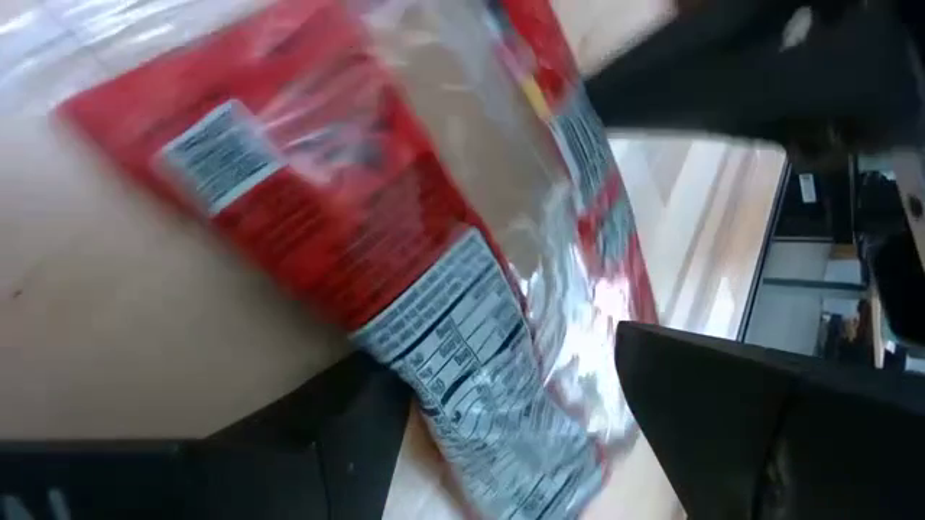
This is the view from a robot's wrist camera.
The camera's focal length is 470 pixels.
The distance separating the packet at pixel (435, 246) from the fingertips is 3.4 cm.
